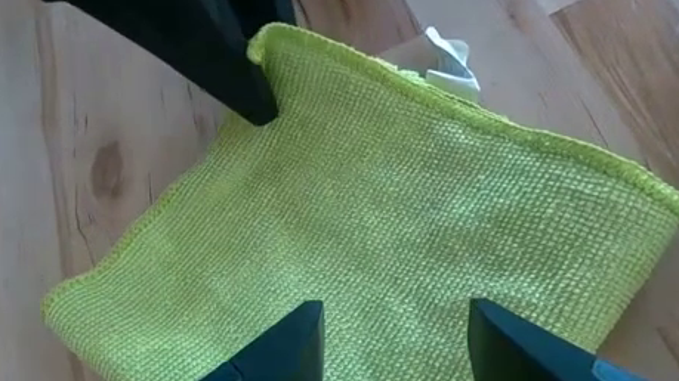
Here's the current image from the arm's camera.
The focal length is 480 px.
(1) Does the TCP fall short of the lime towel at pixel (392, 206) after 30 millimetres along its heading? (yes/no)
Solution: yes
